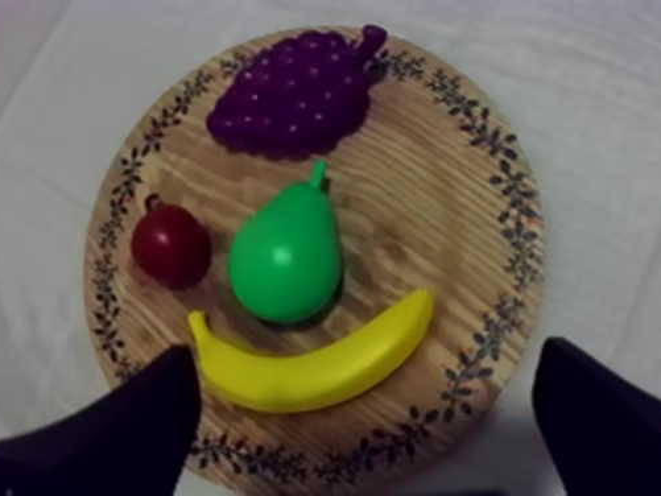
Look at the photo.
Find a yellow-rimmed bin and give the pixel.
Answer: I don't see a yellow-rimmed bin.
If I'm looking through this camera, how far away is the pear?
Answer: approximately 27.6 centimeters
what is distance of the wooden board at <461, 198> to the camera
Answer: approximately 31.2 centimeters
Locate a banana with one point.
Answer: <314, 366>
